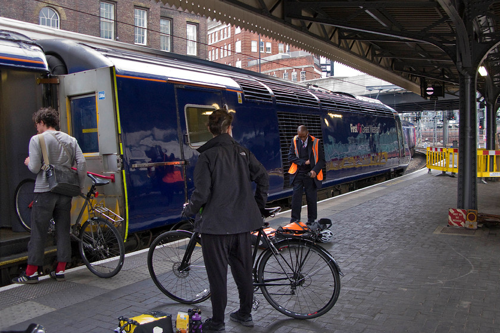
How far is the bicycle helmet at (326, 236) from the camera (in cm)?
666.0
